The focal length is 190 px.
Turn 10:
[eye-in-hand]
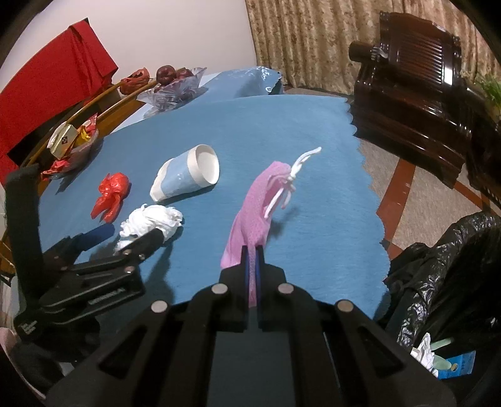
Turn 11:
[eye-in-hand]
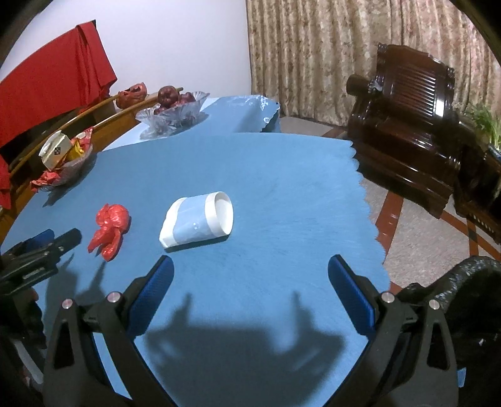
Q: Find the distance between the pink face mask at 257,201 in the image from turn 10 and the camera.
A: 11.6cm
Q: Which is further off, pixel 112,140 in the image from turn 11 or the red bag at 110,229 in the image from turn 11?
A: pixel 112,140 in the image from turn 11
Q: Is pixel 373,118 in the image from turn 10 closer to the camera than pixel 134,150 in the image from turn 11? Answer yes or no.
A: no
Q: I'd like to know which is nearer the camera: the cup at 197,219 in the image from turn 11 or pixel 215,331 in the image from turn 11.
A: pixel 215,331 in the image from turn 11
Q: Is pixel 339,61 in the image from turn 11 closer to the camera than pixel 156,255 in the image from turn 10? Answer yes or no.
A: no
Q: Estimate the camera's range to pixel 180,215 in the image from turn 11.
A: 21.4cm
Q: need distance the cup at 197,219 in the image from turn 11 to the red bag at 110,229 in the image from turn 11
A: 14.9cm
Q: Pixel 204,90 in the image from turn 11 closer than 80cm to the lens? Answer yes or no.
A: no
